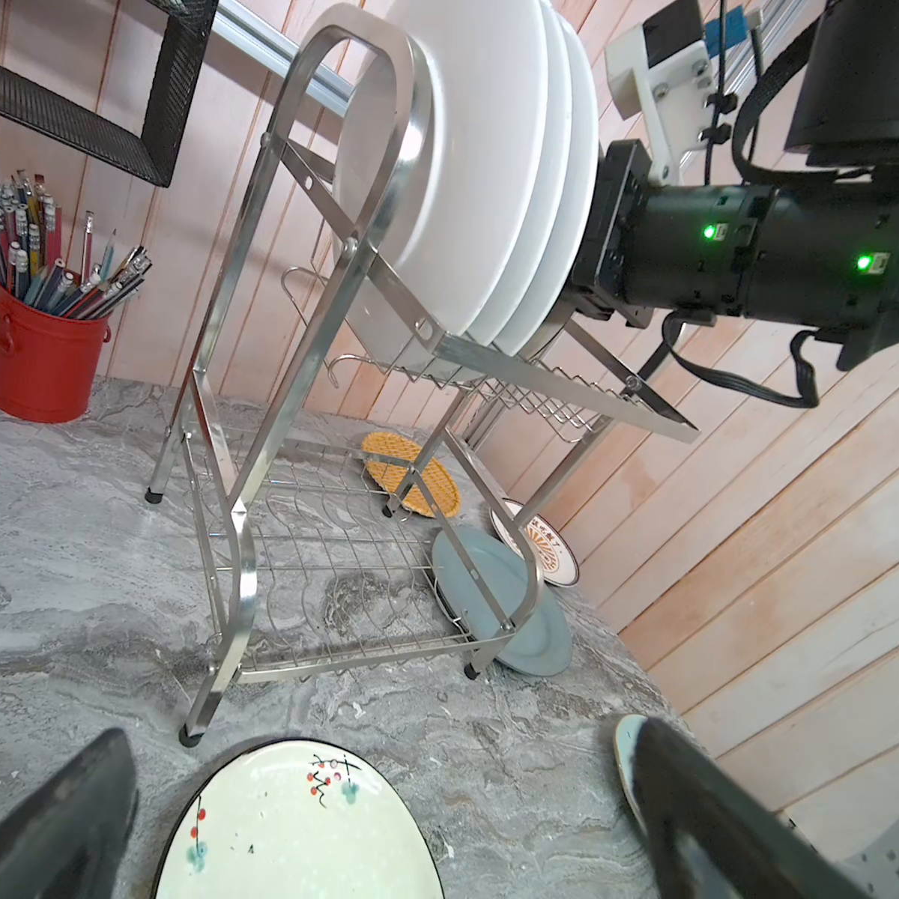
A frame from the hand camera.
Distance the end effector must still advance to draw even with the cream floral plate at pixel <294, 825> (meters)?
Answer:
0.150
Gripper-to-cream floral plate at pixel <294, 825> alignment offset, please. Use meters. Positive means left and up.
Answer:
0.058, -0.283
